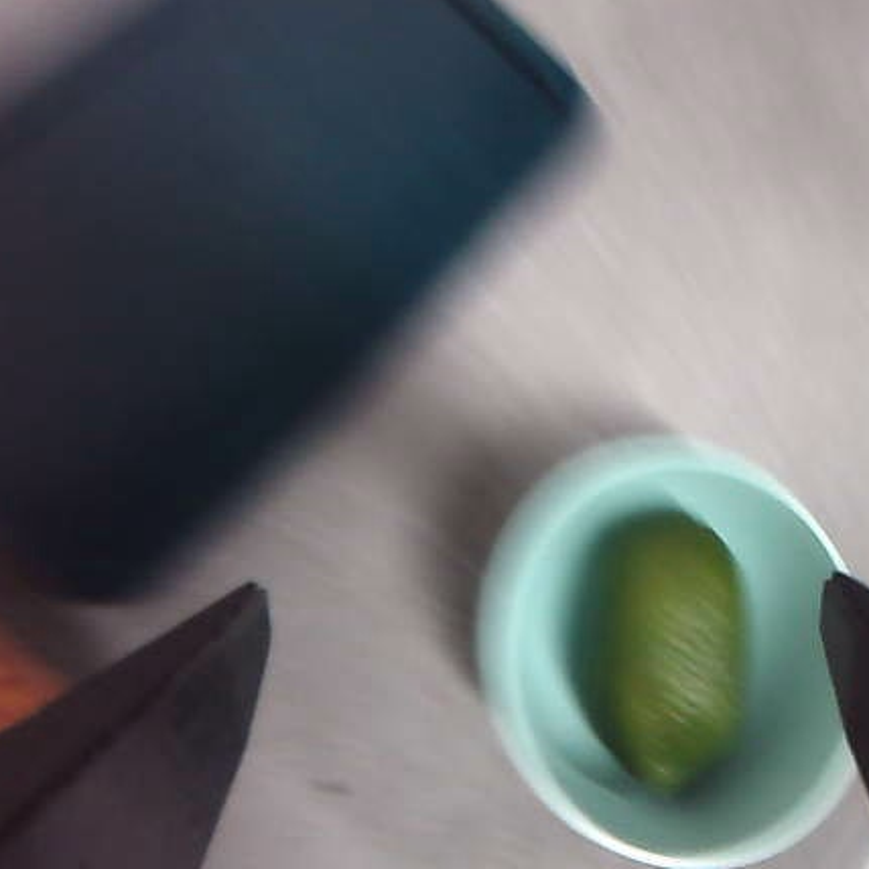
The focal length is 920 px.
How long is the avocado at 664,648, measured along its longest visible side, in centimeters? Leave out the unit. 8.6
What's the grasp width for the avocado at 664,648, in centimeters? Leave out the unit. 4.7
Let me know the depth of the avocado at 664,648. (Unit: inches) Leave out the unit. 11.5
